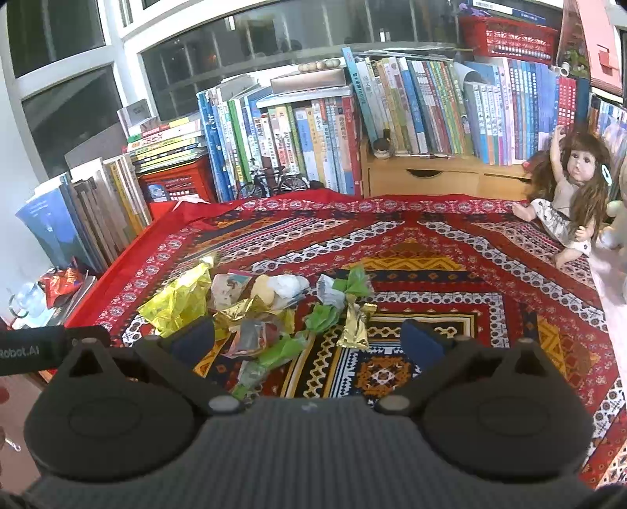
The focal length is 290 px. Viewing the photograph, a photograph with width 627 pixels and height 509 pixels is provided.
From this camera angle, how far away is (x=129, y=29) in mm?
665

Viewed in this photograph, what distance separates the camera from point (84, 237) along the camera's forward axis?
0.50 m

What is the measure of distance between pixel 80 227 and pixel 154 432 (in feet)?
2.12

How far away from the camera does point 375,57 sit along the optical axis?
1.659 feet

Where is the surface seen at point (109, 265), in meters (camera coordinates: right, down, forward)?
(-0.488, 0.039, 0.590)

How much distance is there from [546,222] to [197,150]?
2.570 feet

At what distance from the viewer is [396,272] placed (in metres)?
0.45

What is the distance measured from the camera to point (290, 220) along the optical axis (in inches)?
24.44

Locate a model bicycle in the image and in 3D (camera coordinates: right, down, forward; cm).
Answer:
(270, 182), at (-9.5, -16.1, 68.8)

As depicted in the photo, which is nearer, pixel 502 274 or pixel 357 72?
pixel 502 274

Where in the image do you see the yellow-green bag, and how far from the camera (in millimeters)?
[176,302], 389 millimeters

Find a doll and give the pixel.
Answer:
(568, 196)

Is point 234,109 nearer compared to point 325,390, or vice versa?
point 325,390

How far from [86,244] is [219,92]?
44.3 cm

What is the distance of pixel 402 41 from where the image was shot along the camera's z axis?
2.057ft

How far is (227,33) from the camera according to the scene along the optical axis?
713 millimetres

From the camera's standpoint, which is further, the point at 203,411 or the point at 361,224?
the point at 361,224

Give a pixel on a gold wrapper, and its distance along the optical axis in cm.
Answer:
(355, 327), 36.1 cm

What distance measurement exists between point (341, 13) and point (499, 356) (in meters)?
0.88

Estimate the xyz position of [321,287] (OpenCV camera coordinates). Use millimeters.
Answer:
(16, 55, 421)

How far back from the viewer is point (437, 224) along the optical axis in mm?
528
